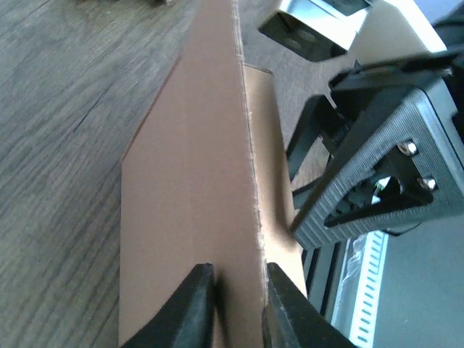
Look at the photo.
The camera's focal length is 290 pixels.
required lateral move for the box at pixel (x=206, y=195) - Left.
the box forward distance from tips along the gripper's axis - 2.8 centimeters.
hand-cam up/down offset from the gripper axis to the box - 1.7 centimeters up.
